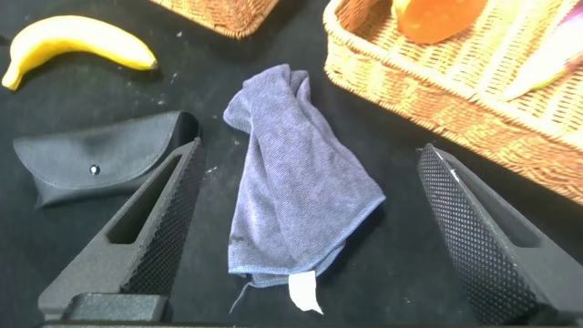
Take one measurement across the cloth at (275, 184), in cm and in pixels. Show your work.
Real size ≈ 17.1 cm
Endpoints: (227, 107), (327, 266)
Apparent size = √((327 - 227)² + (266 - 107)²) = 188 px
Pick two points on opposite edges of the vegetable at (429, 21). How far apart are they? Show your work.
Real size ≈ 6.7 cm
Endpoints: (397, 21), (472, 21)
Apparent size = 472 - 397 = 75 px
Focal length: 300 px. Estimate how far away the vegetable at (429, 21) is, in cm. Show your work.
Depth = focal length · real size / apparent size = 300 · 6.7 / 75 = 26.8 cm
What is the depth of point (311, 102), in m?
0.296
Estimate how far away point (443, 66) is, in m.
0.283
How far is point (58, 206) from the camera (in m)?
0.294
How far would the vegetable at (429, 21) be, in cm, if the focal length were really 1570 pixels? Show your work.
Depth = focal length · real size / apparent size = 1570 · 6.7 / 75 = 140.3 cm
